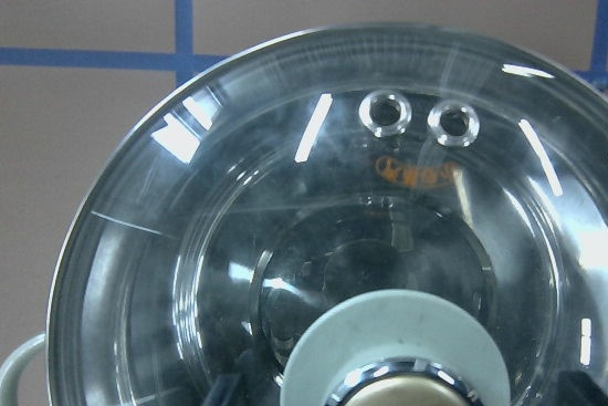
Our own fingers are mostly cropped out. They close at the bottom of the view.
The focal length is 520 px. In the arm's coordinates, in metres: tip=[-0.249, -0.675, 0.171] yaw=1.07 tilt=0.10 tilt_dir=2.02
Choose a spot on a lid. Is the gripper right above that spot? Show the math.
Lid: at (335, 165)
Going straight down, the gripper lands at: (400, 389)
Gap right in the image: about -0.019 m
Gap up in the image: about 0.070 m
Image right, in the arm's axes = (cos(yaw), sin(yaw)) = (cos(1.07), sin(1.07)) = (0.480, 0.877)
Image up, in the arm's axes = (-sin(yaw), cos(yaw)) = (-0.877, 0.480)
Move = gap right * image right + gap up * image up = -0.019 * (0.480, 0.877) + 0.070 * (-0.877, 0.480) = (-0.071, 0.017) m
New position = tip + move = (-0.249, -0.675) + (-0.071, 0.017) = (-0.320, -0.658) m
Distance to move = sqrt((-0.071)^2 + 0.017^2) = 0.073 m
Lined up (within 0.02 m)? 0.073 >= 0.02, so no
